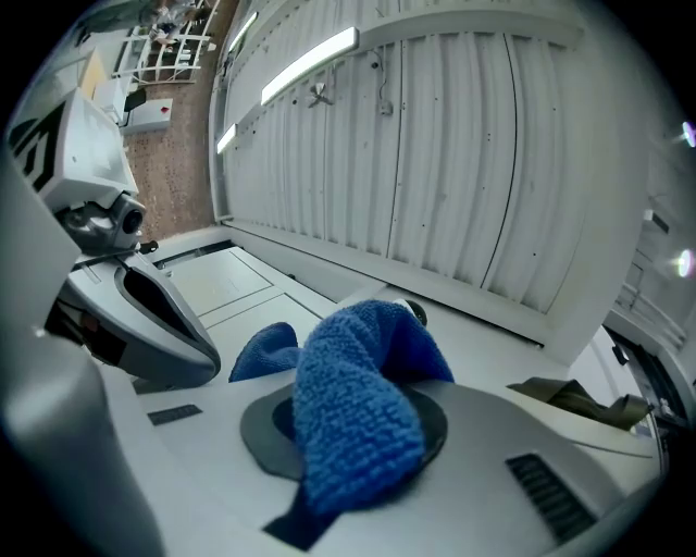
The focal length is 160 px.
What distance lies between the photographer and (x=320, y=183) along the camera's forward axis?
1.434m

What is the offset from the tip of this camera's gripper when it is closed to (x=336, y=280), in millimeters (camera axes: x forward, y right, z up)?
(1279, -106, 43)

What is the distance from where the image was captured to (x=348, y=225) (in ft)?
4.617

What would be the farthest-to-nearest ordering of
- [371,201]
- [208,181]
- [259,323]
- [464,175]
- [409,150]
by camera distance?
[208,181]
[371,201]
[409,150]
[464,175]
[259,323]

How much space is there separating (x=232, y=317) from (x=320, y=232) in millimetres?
1603

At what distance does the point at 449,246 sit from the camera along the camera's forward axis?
37.69 inches

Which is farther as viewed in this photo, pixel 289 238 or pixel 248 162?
pixel 248 162

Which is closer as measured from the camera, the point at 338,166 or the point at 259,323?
the point at 259,323

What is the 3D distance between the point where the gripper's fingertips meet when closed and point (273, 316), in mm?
99

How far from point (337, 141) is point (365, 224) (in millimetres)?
773

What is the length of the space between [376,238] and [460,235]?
1.999ft

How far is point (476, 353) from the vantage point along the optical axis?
2.184 ft

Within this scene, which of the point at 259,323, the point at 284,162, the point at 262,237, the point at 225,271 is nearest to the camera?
the point at 259,323

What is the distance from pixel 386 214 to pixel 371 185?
0.259 m

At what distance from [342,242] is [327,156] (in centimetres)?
80.6

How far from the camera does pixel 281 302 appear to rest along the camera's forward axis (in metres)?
0.189

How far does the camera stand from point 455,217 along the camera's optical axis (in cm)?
87.3

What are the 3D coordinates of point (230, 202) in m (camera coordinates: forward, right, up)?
(3.212, -2.864, 1.820)

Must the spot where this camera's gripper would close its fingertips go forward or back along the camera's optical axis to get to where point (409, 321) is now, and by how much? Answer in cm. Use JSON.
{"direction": "back", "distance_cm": 3.4}

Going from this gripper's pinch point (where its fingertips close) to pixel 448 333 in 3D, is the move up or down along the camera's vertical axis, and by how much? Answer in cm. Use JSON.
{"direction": "down", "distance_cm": 24.4}

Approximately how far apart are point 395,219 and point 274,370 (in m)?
1.195

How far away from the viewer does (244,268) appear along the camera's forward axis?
10.76 inches

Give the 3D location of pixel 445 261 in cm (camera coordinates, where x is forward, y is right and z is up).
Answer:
(100.9, 63.9, 11.6)

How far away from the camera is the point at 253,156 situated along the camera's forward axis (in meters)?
1.999

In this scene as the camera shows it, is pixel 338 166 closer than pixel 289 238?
Yes

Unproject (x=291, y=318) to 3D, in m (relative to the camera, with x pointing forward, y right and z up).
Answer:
(0.167, -0.062, -0.042)

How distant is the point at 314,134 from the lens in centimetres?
125.3
